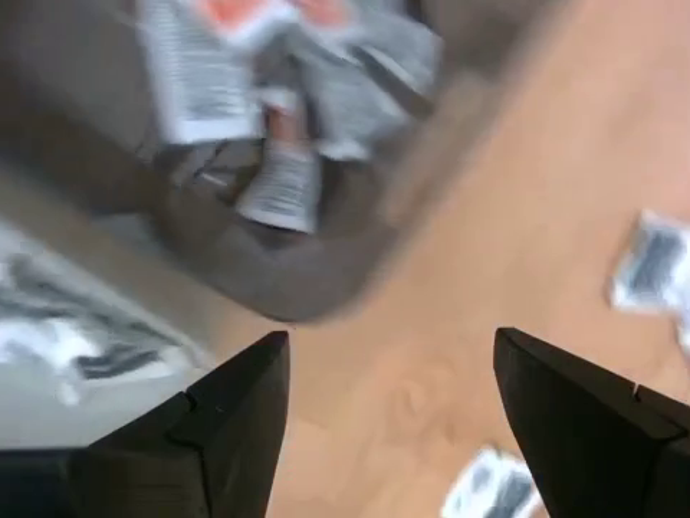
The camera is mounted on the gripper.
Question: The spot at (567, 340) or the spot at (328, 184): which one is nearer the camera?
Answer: The spot at (328, 184)

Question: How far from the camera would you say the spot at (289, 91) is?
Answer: About 0.183 m

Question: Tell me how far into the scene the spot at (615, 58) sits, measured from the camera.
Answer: About 0.212 m

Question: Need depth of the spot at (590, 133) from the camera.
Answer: About 0.219 m

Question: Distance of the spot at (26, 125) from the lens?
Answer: About 0.186 m

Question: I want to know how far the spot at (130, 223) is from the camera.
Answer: About 0.200 m

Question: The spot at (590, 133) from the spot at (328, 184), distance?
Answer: About 0.127 m

